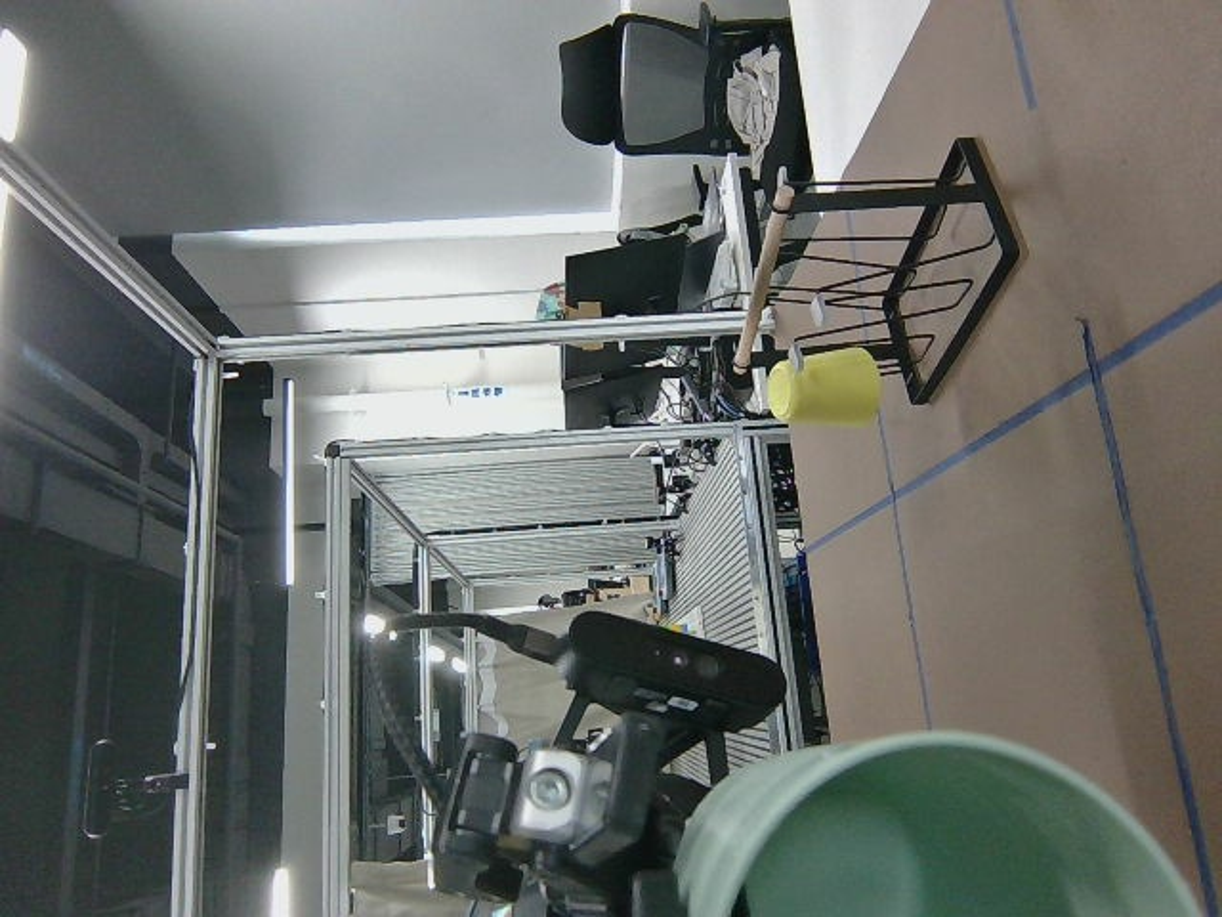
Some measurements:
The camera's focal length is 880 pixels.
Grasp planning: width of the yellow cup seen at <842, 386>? ~6.5 cm
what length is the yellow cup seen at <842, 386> ~10.2 cm
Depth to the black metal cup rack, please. ~88.4 cm
